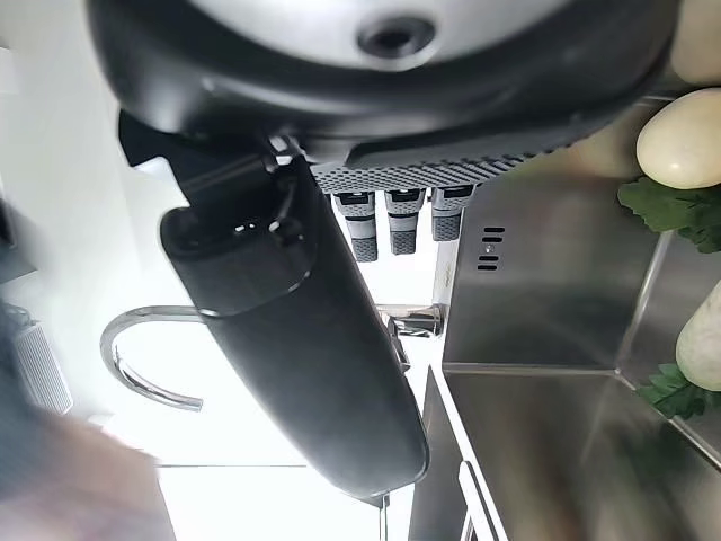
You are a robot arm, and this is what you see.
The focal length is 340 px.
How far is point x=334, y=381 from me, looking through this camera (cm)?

About 6.9cm.

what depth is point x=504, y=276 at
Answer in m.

Estimated at 0.396m.

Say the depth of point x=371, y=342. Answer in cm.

Maybe 6.9cm.

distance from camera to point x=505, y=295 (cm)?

Close to 40.5cm.

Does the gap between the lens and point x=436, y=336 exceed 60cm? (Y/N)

N

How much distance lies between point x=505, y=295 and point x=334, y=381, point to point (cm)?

My estimate is 38.1cm.

